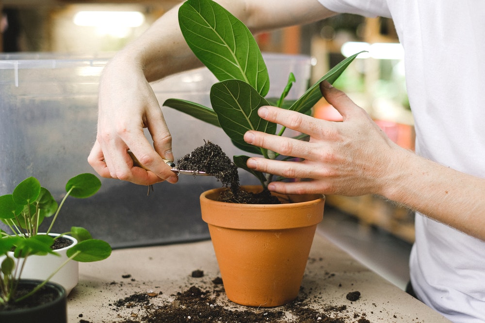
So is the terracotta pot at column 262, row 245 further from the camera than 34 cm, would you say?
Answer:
Yes.
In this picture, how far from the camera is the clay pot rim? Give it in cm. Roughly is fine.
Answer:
Approx. 80 cm.
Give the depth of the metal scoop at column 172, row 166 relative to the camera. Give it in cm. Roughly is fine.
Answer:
Approx. 82 cm.
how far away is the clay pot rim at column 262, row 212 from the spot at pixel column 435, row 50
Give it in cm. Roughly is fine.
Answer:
Approx. 33 cm.
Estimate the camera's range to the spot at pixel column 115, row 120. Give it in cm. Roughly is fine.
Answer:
Approx. 78 cm.
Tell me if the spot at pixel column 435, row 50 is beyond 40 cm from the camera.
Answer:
Yes.
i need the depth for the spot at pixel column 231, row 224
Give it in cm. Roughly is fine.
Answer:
Approx. 81 cm.
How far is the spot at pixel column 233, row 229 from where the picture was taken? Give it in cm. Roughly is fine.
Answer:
Approx. 82 cm.
